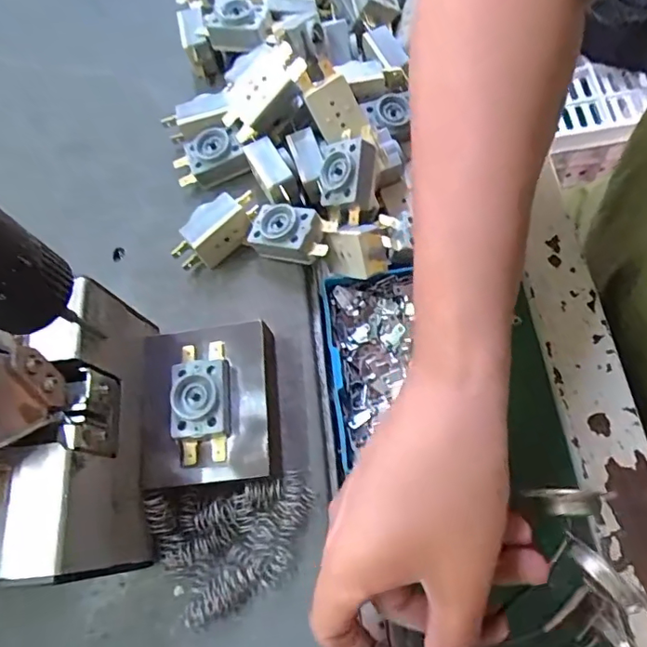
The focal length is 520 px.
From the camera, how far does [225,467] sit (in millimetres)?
252

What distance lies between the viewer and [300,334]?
296mm

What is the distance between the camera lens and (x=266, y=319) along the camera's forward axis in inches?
11.94

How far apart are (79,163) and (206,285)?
14.5 centimetres

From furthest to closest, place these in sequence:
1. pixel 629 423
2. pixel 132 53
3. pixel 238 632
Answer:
pixel 132 53
pixel 629 423
pixel 238 632

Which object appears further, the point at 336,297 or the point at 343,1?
the point at 343,1

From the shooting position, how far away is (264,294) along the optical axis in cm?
31.0

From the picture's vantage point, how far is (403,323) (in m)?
0.31

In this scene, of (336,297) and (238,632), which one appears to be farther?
(336,297)

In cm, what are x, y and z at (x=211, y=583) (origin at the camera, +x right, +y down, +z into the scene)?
(-5.4, 12.5, 24.9)

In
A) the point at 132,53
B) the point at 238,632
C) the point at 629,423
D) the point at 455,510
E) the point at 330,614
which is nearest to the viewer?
the point at 455,510

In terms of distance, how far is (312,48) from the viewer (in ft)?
1.11

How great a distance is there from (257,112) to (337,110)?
0.05 metres

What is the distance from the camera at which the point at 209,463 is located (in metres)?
0.26

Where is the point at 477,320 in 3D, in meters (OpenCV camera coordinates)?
(0.057, -0.001, 0.191)

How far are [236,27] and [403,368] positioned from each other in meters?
0.24

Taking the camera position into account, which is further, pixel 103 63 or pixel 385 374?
pixel 103 63

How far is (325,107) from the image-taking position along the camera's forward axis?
0.31 meters

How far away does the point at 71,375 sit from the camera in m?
0.23

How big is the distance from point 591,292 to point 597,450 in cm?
9.3

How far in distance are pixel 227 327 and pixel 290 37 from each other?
7.32 inches

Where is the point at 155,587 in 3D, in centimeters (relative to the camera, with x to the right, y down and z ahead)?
(-8.6, 13.5, 26.5)

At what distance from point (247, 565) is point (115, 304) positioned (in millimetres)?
143
